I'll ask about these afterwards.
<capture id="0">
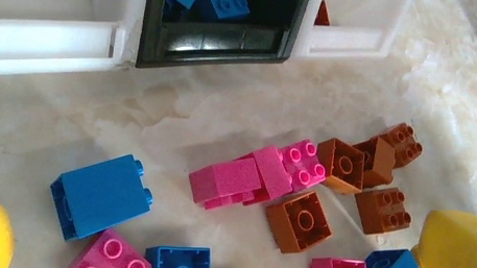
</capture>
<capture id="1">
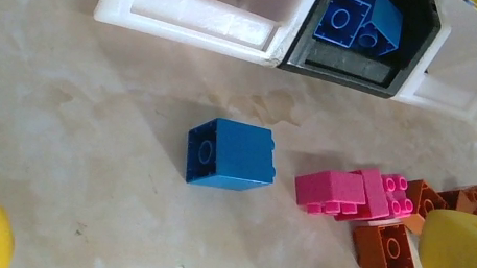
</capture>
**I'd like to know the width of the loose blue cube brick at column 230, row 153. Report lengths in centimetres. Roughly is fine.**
I'd estimate 5cm.

